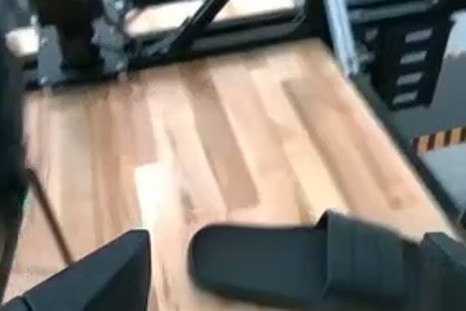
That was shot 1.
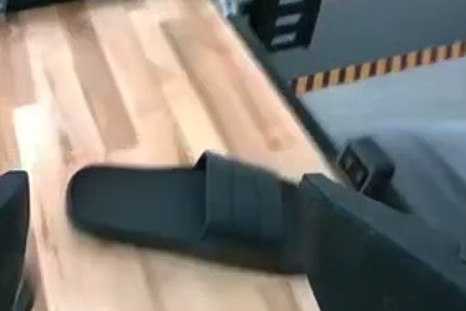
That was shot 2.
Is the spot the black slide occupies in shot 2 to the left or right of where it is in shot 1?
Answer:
Left.
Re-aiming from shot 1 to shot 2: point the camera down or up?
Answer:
Down.
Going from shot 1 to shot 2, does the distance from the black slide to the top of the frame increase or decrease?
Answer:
Decrease.
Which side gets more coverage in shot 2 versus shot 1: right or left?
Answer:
Right.
